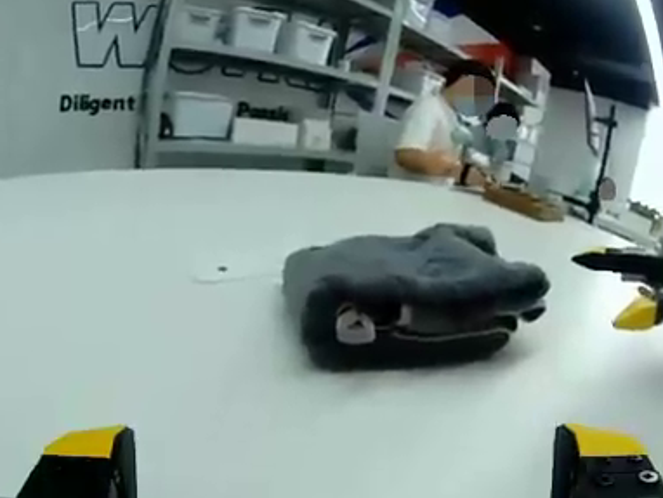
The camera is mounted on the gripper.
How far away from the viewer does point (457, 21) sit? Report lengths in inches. about 144.7 inches
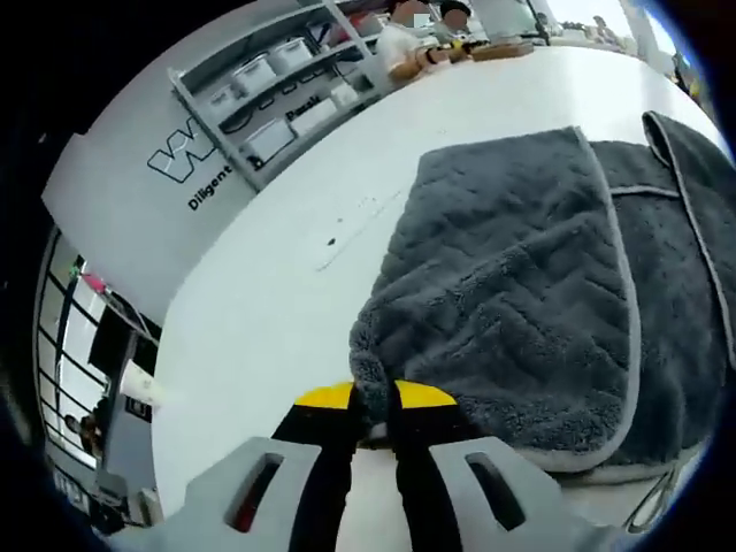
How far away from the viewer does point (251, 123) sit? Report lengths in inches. about 71.1 inches
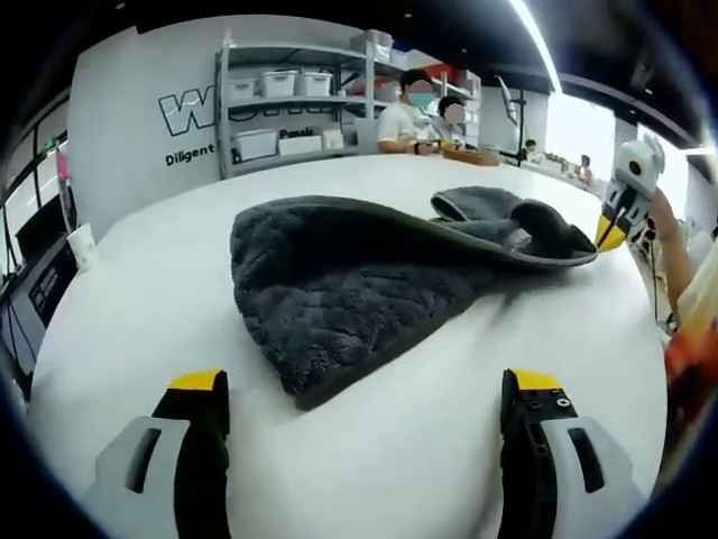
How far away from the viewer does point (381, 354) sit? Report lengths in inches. about 5.7 inches
